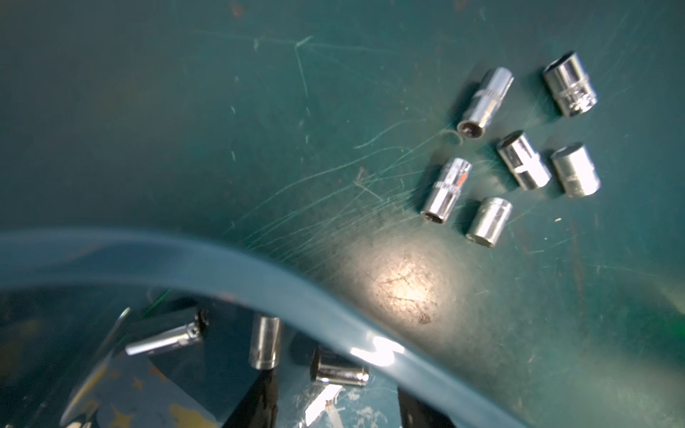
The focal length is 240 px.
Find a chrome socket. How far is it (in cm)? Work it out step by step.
Pixel: (486, 101)
Endpoints: (473, 95), (498, 109)
Size in the image = √((498 - 473)² + (109 - 95)²) = 29 px
Physical size ≈ 1.2 cm
Depth = focal length · physical size / size in the image = 240 · 1.2 / 29 = 9.9 cm
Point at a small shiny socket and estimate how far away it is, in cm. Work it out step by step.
Pixel: (572, 161)
Endpoints: (566, 147), (586, 195)
Size in the image = √((586 - 566)² + (195 - 147)²) = 52 px
Physical size ≈ 2.5 cm
Depth = focal length · physical size / size in the image = 240 · 2.5 / 52 = 11.5 cm
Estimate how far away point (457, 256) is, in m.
0.114
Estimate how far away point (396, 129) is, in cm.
10.0
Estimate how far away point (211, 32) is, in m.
0.081
